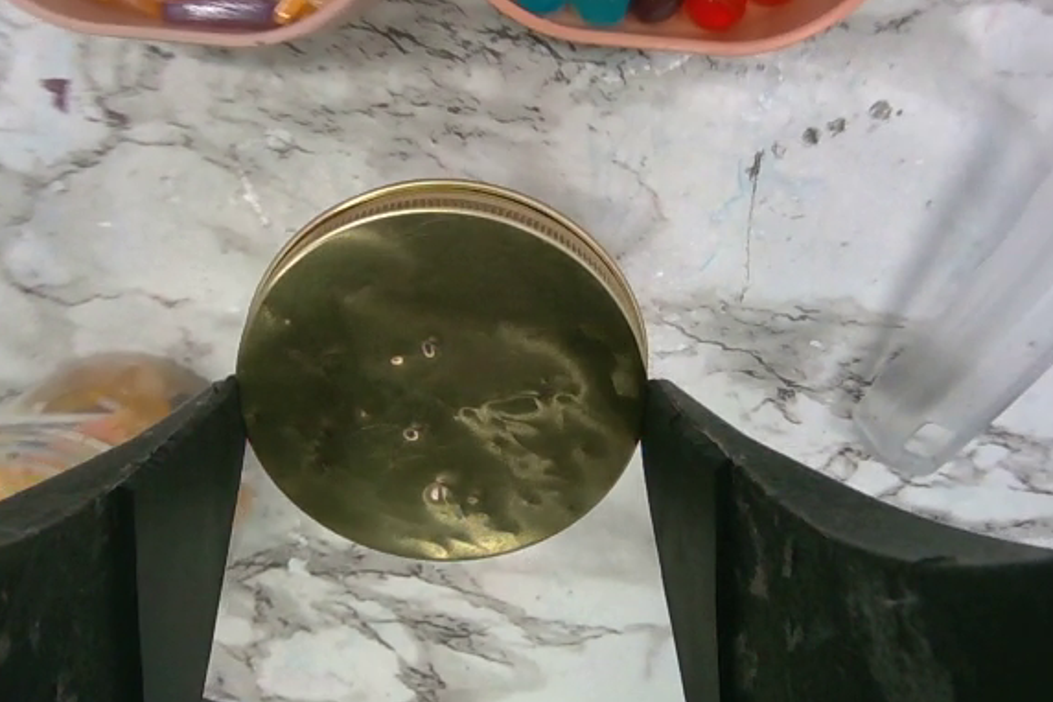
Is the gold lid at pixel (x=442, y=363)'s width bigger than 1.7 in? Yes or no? Yes.
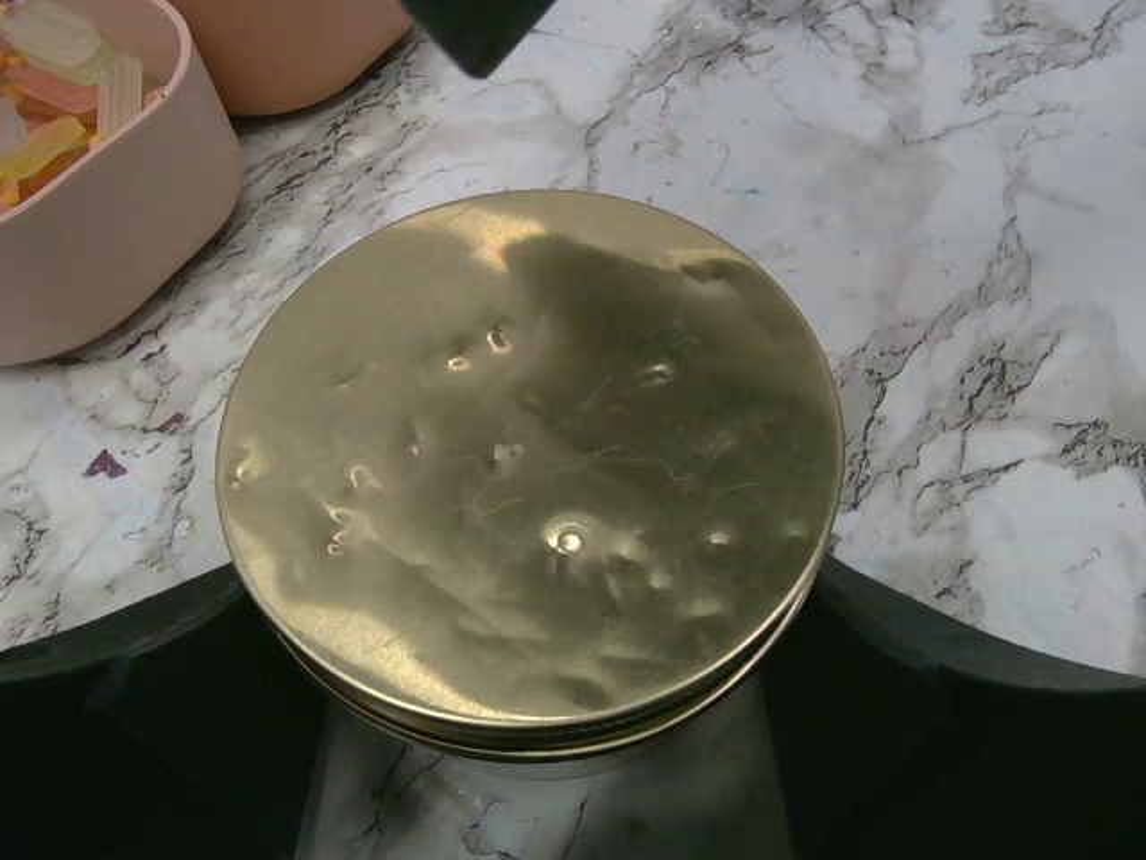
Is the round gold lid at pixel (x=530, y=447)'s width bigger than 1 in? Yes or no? Yes.
